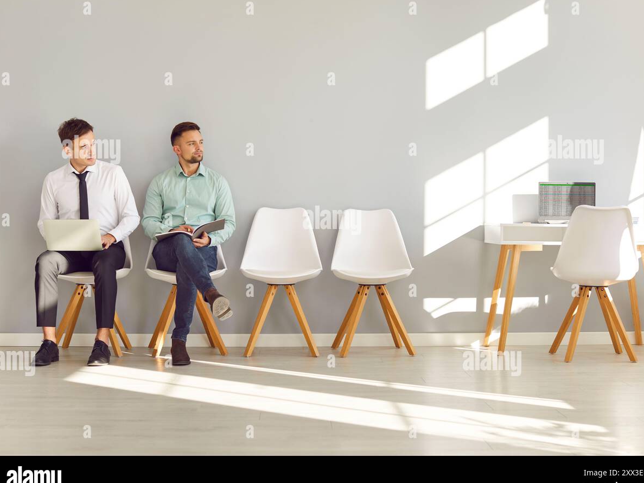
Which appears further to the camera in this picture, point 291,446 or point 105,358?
point 105,358

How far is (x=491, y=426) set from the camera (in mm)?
2325

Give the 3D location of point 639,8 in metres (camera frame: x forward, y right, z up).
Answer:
(4.15, 2.12, 1.55)

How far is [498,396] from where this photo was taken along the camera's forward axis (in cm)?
275

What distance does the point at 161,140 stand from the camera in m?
4.03

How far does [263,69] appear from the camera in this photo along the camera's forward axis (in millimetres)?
4038

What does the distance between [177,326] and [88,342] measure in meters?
0.79

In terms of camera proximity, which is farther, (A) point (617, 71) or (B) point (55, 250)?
(A) point (617, 71)

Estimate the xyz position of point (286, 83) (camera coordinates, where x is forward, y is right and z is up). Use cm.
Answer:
(405, -23, 102)

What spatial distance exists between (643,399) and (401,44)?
255cm

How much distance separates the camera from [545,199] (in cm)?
405

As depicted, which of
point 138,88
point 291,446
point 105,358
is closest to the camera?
point 291,446

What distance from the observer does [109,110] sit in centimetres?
399

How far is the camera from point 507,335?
4.00 metres

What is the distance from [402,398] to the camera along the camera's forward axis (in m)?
2.73

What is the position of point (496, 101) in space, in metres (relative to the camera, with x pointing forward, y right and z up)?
(4.11, 1.15, 0.92)

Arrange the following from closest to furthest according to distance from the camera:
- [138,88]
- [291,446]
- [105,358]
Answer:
[291,446] < [105,358] < [138,88]

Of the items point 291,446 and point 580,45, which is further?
point 580,45

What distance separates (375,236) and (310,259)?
44cm

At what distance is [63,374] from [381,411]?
1663 mm

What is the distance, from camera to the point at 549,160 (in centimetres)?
415

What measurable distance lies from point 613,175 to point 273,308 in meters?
2.44

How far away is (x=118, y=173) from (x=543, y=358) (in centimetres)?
276
